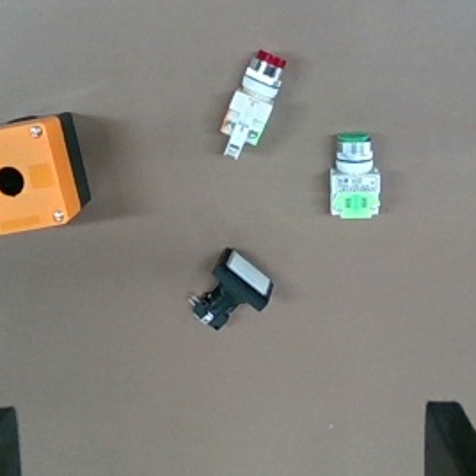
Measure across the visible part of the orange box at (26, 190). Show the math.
Physical size ≈ 7.8 cm
Endpoints: (10, 125), (36, 228)
Size in the image = √((36 − 10)² + (228 − 125)²) = 106 px
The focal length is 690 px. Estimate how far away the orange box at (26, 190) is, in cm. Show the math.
Depth = focal length × physical size ÷ size in the image = 690 × 7.8 ÷ 106 = 50.8 cm
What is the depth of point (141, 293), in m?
0.583
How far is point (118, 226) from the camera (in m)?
0.571
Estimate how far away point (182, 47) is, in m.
0.540
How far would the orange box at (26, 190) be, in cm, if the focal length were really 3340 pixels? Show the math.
Depth = focal length × physical size ÷ size in the image = 3340 × 7.8 ÷ 106 = 245.8 cm
